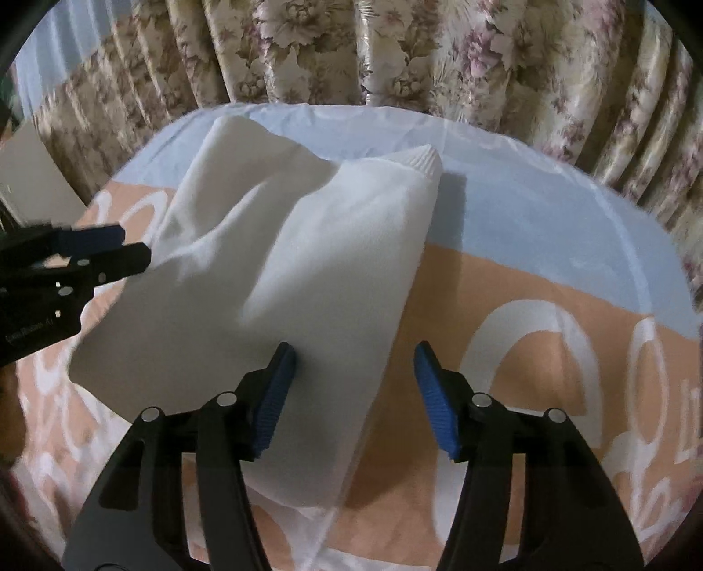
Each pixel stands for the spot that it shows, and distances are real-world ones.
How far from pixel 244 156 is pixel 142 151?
0.381 m

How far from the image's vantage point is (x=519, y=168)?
0.273 meters

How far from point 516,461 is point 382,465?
0.091 metres

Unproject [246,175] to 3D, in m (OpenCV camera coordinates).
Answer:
(-0.077, -0.076, 0.176)

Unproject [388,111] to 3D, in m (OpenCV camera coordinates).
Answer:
(0.052, -0.246, 0.338)

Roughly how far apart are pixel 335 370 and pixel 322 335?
0.061 ft

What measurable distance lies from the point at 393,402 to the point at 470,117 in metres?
0.508

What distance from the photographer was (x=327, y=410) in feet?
0.393

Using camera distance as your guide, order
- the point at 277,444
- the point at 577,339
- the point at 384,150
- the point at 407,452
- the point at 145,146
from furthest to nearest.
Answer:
the point at 145,146 > the point at 384,150 > the point at 577,339 > the point at 407,452 > the point at 277,444

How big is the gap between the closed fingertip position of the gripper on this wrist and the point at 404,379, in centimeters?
5.1

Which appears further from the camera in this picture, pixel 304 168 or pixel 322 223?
pixel 304 168

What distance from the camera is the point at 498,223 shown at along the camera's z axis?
22.7cm

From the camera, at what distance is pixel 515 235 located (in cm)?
22.0

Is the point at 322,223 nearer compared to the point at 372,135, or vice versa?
the point at 322,223

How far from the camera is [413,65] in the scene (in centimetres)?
43.7

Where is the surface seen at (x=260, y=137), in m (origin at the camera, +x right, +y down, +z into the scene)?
(-0.072, -0.112, 0.183)

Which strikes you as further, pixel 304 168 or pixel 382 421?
pixel 304 168

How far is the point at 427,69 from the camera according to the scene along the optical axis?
0.448 metres

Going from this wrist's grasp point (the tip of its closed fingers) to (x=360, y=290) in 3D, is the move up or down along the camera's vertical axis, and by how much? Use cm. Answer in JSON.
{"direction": "up", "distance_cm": 3.1}

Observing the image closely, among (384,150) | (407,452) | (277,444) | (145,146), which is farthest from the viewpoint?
(145,146)

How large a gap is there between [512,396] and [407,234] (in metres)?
0.132

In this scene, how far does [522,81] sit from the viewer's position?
35.9 centimetres

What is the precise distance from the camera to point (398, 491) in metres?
0.121

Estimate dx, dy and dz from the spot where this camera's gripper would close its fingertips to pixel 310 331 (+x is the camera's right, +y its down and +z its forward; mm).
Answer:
(-22, -11, 4)

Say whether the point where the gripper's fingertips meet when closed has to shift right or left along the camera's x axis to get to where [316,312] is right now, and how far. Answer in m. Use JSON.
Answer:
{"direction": "left", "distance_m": 0.019}

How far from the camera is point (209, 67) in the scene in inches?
18.29

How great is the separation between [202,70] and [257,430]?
790 mm
